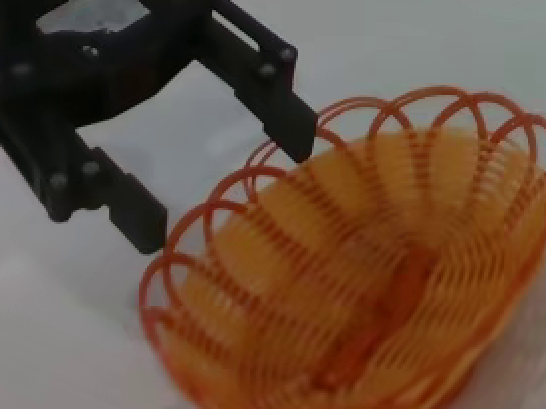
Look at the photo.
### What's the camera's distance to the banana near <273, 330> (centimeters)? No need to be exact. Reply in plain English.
There isn't a banana in this view.

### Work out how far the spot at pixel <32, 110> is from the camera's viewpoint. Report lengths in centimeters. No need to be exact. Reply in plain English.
Looks like 40 cm.

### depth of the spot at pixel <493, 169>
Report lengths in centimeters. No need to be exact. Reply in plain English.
Approximately 44 cm.

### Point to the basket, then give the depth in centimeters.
<378, 269>, 44 cm

